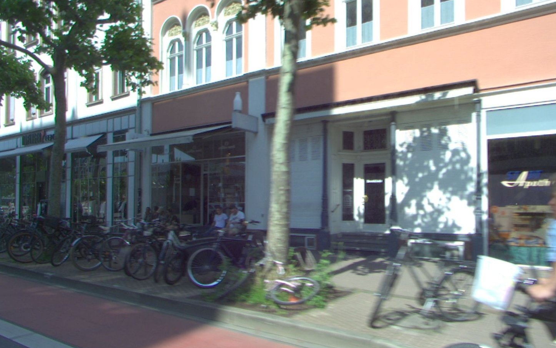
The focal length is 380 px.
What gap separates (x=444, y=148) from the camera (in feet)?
30.8

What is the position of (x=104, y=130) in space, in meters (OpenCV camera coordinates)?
(-7.88, -1.89, 18.21)

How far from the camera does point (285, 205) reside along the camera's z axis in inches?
236

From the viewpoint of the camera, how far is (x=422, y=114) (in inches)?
387

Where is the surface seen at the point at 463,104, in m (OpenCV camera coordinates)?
(4.67, -1.68, 9.19)

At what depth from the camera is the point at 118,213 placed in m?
17.7

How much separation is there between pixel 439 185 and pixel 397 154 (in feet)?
4.68

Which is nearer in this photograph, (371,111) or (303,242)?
(371,111)

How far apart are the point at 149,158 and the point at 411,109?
11.0 m

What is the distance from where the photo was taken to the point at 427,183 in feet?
31.6

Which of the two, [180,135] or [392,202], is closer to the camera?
[392,202]

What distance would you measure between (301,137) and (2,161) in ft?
73.2

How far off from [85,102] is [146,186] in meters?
6.54

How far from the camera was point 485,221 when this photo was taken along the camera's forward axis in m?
8.50

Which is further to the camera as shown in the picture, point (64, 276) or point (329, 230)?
point (329, 230)

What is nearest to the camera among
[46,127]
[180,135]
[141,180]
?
[180,135]

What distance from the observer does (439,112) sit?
957 cm

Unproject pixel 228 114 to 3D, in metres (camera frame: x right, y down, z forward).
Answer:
(-1.72, -2.01, 13.79)

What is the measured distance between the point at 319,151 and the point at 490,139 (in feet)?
16.0

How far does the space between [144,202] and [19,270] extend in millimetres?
7511

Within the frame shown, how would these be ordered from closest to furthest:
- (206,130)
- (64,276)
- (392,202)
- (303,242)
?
(64,276) < (392,202) < (303,242) < (206,130)

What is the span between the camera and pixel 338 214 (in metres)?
11.7

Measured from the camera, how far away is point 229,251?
6.89 metres
